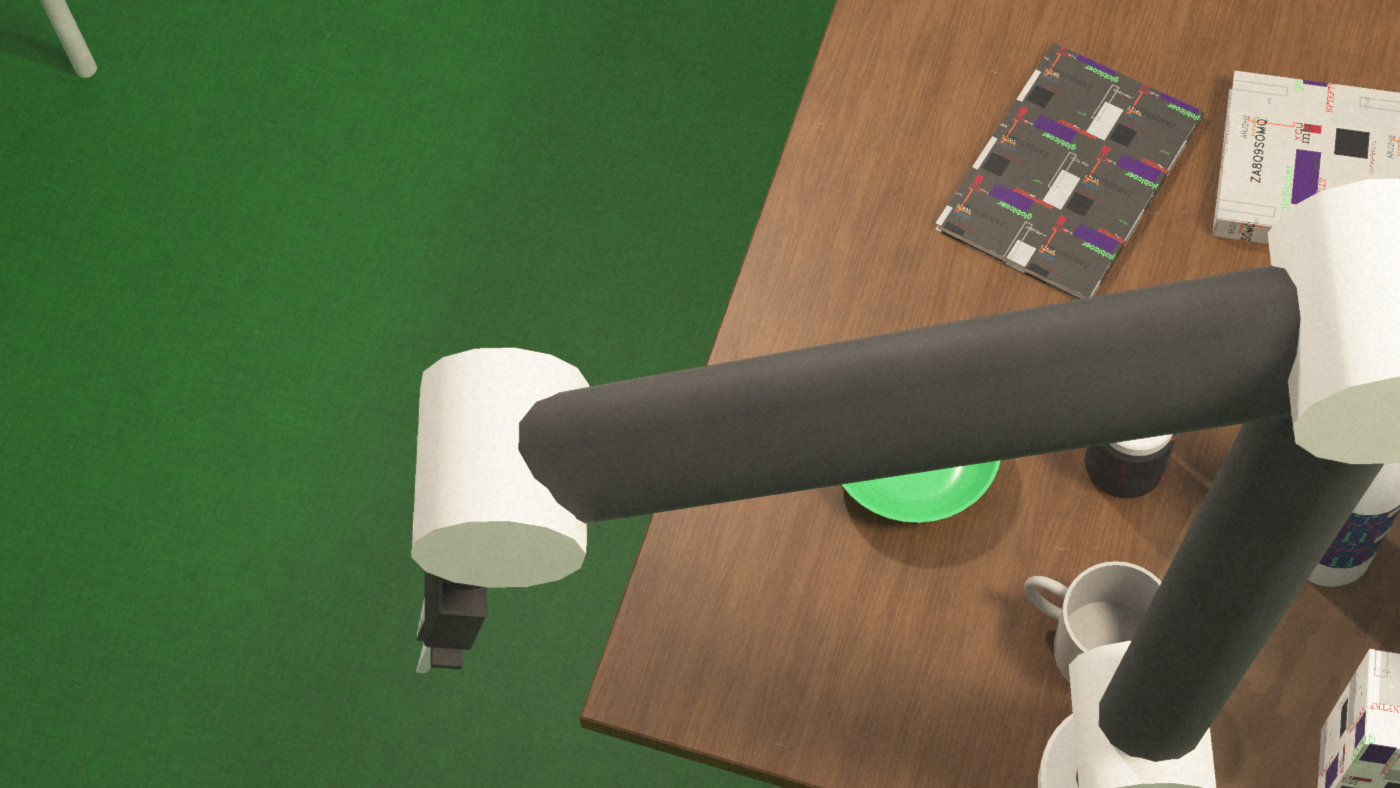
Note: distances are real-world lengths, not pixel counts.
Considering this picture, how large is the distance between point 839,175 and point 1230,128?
0.359 metres

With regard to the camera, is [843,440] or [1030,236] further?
[1030,236]

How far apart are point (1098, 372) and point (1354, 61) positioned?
1.120 m

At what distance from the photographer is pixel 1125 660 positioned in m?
1.626

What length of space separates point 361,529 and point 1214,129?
3.737ft

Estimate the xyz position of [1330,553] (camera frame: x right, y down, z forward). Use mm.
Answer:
(515, 130, 1895)

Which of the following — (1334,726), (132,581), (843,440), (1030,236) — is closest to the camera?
(843,440)

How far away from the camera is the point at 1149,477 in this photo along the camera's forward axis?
1959 mm

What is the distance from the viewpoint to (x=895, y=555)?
1984 mm

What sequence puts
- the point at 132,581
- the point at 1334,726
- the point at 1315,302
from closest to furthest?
the point at 1315,302 < the point at 1334,726 < the point at 132,581

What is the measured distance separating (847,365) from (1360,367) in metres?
0.275

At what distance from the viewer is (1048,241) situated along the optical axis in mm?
2101

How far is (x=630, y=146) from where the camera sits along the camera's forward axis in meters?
2.980

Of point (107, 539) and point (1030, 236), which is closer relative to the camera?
point (1030, 236)

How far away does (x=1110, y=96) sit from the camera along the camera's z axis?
2.167 m

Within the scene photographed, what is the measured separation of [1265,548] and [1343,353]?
0.246 meters

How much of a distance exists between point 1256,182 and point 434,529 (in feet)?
3.459

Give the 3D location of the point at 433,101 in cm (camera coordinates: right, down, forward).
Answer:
(-34.7, -38.1, 302.6)

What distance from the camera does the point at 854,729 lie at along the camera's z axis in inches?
75.45

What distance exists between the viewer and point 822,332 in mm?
2084

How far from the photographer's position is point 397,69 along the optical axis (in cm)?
305.1

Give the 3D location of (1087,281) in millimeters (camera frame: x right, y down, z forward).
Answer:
(347, -101, 2080)
